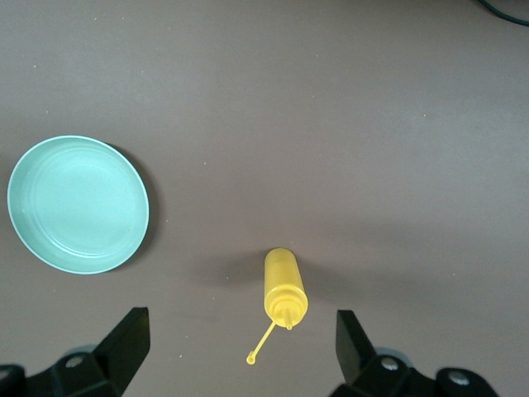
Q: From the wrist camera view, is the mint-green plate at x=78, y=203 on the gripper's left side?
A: Yes
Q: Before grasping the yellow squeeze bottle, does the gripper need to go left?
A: No
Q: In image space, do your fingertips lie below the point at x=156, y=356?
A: No.
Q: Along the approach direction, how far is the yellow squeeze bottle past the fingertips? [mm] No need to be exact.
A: About 173 millimetres along the axis.
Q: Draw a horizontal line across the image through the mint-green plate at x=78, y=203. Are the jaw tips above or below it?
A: In the image, the jaw tips are below the mint-green plate at x=78, y=203.
